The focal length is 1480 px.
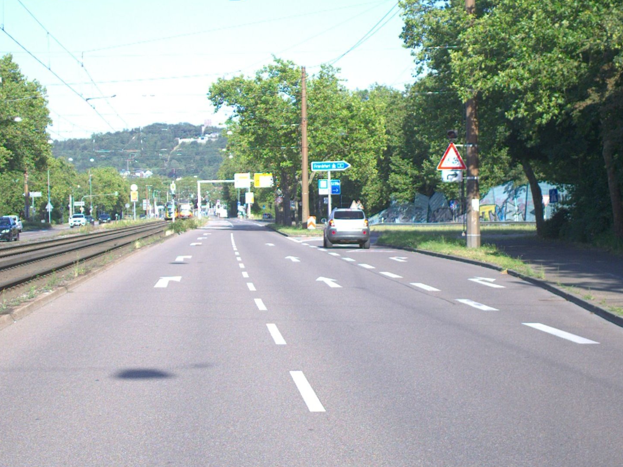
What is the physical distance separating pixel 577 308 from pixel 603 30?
25463 mm

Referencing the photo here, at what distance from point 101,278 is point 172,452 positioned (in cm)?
2217

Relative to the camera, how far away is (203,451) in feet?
30.4

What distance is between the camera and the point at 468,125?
221 ft

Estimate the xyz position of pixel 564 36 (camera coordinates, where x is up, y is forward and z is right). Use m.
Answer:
(6.13, 46.57, 7.90)

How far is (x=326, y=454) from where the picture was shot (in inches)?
364

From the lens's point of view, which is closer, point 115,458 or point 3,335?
point 115,458

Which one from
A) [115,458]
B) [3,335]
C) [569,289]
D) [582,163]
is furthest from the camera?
[582,163]

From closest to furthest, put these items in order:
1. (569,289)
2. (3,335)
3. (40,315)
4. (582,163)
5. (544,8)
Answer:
(3,335) < (40,315) < (569,289) < (544,8) < (582,163)

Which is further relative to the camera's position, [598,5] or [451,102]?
[451,102]

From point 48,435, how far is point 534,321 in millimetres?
11314

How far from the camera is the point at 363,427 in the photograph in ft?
33.8

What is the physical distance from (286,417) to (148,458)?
1937 millimetres

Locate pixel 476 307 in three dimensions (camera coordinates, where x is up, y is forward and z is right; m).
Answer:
(-1.14, 23.11, 2.56)

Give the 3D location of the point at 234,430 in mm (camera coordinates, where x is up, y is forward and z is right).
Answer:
(-1340, 10151, -526)

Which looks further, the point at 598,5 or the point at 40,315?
the point at 598,5

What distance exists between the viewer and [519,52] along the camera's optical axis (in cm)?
5106

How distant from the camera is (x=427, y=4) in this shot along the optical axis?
7509 centimetres

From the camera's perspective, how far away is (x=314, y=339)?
17.4 meters

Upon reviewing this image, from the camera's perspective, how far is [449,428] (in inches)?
406

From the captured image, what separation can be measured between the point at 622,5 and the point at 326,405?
37840 millimetres

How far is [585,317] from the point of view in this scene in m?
20.9

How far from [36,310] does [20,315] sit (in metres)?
1.66
